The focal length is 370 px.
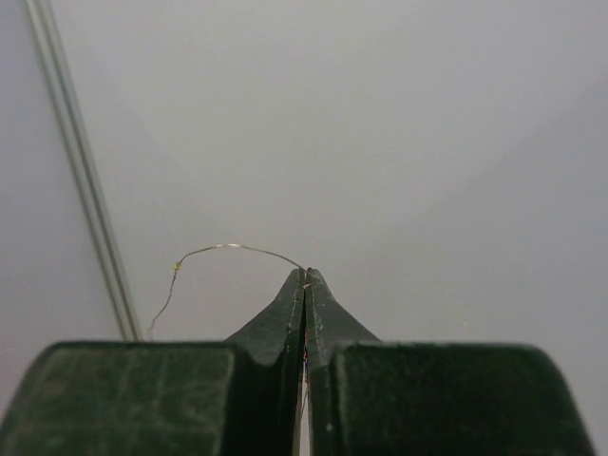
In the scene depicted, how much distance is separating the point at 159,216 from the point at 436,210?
0.450m

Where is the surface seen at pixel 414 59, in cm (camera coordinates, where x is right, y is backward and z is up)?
(10.3, -35.8, 16.7)

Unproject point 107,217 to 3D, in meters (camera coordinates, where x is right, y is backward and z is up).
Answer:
(-0.378, -0.700, 0.028)

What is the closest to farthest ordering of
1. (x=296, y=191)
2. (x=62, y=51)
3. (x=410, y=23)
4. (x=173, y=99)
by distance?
(x=410, y=23)
(x=296, y=191)
(x=173, y=99)
(x=62, y=51)

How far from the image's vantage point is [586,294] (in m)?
0.344

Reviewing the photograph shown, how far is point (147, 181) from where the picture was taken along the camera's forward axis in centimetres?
60.9

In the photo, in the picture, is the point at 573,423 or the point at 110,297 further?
the point at 110,297

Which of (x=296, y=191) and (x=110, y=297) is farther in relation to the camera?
(x=110, y=297)

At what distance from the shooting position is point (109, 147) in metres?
0.631

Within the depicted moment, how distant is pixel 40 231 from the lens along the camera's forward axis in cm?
62.9

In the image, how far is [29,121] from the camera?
1.982 ft

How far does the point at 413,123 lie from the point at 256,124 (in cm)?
20.1

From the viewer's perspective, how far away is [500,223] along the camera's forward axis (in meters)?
0.362

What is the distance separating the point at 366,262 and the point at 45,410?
0.433 meters

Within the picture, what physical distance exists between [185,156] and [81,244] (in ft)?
1.014

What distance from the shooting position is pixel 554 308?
0.362 meters

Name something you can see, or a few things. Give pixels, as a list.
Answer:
- thin gold wire (178,266)

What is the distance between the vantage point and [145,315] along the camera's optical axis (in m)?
0.750
